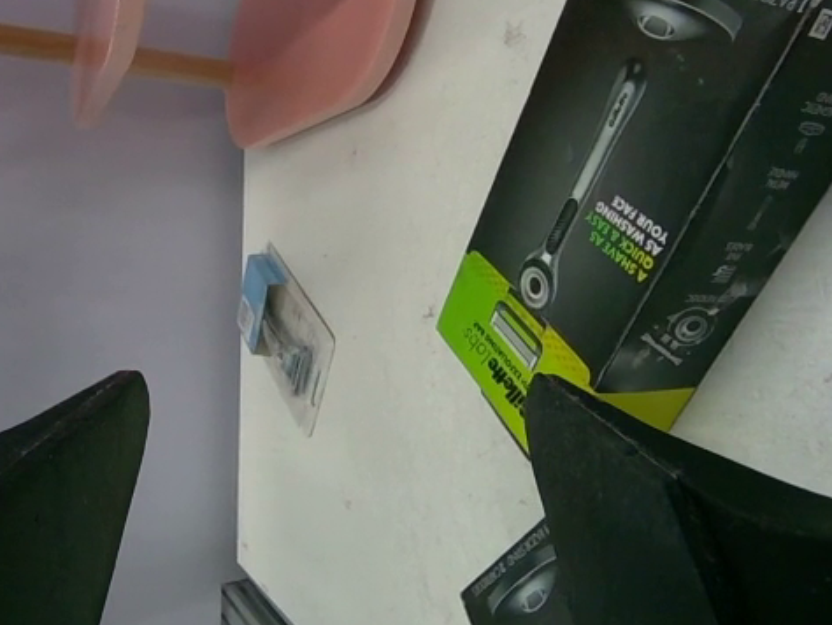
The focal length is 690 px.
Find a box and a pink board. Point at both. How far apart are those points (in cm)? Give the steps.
Box: pixel (704, 97), depth: about 20.7 cm
Pink board: pixel (323, 18), depth: about 53.5 cm
Gap in the image plane: about 19.4 cm
Depth gap = 53.5 - 20.7 = 32.8 cm
Distance = sqrt(gap in the image plane^2 + depth gap^2) = sqrt(19.4^2 + 32.8^2) = 38.1 cm
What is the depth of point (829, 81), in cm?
19.4
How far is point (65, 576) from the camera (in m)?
0.11
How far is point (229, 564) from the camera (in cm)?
83.5
